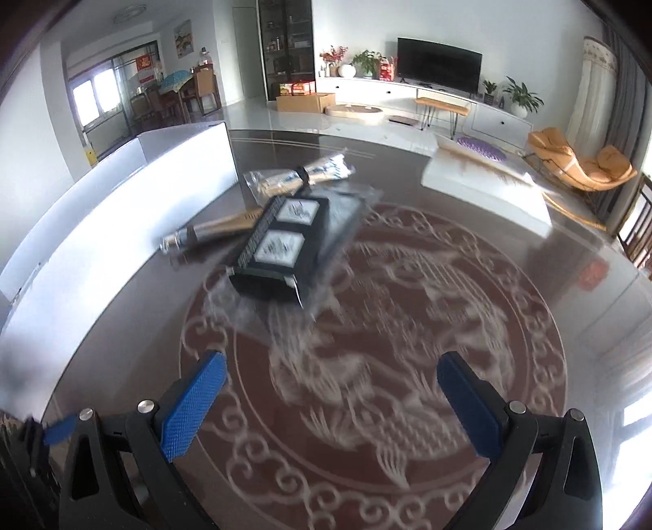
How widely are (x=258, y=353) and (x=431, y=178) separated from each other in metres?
0.310

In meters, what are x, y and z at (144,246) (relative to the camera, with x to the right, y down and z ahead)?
(-0.227, -0.041, 0.243)

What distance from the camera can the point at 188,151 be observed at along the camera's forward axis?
24.8cm

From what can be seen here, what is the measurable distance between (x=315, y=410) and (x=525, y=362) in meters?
0.182

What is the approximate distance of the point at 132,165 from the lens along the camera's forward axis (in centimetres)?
38.2

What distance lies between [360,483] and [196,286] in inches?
8.84

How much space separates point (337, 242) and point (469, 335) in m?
0.151

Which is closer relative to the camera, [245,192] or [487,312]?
[487,312]

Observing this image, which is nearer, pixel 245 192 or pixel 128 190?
pixel 128 190

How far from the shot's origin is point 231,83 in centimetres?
312.6

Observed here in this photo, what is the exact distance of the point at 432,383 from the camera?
16.4 centimetres

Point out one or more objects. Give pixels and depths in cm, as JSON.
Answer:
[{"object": "long white cabinet", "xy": [408, 96], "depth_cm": 199.9}]

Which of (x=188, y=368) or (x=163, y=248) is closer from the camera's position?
(x=188, y=368)

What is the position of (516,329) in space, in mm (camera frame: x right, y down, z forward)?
(174, 46, 183)

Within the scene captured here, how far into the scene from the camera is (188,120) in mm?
3111

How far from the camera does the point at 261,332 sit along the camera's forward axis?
0.642ft

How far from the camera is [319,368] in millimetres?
176

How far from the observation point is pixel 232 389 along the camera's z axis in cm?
16.5
